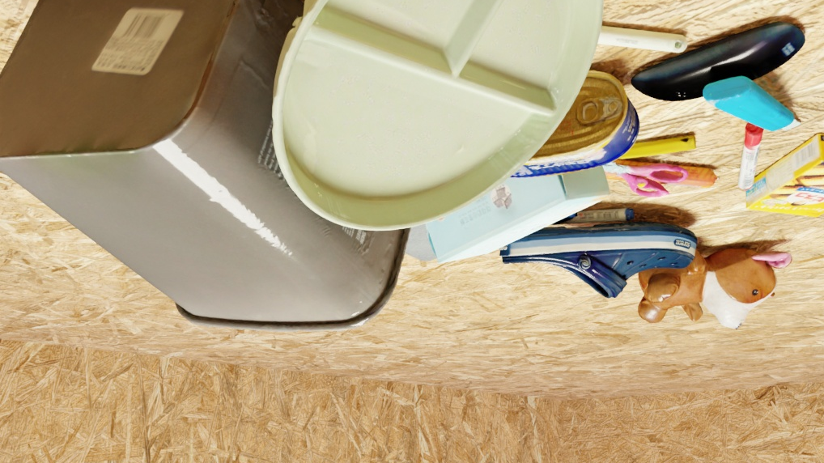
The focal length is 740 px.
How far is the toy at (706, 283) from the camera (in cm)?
103.1
